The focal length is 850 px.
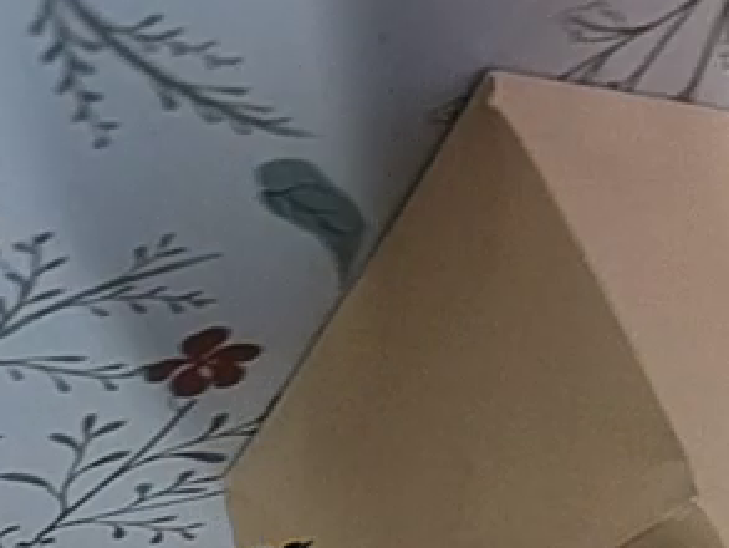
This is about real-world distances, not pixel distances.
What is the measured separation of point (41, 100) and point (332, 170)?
0.126ft

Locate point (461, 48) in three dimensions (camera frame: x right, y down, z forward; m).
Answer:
(0.012, -0.026, 0.096)

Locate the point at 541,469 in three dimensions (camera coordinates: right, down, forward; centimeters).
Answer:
(1.9, 2.2, 9.1)

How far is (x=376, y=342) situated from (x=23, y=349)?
0.169 feet

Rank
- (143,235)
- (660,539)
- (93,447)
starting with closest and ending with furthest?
(660,539), (143,235), (93,447)

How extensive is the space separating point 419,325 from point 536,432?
26 mm

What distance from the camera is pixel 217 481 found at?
17.7 centimetres

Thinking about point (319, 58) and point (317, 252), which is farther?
point (317, 252)

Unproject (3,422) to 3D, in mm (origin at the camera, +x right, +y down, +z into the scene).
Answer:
(-60, 26, 133)

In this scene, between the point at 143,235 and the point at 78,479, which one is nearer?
the point at 143,235

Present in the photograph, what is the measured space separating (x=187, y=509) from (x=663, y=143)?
131mm

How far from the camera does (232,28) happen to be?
8.3 cm

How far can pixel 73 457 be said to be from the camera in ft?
0.493

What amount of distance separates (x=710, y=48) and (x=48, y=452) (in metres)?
0.129

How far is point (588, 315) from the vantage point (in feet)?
0.284

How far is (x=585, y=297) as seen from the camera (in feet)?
0.286

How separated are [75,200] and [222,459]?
86 millimetres

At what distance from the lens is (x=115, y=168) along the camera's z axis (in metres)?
0.094

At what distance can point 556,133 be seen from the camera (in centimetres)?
9.9

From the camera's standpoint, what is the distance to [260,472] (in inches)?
6.28

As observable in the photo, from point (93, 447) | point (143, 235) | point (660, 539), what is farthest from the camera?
point (93, 447)

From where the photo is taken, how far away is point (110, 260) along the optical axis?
107 mm

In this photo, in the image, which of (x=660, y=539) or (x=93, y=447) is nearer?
(x=660, y=539)
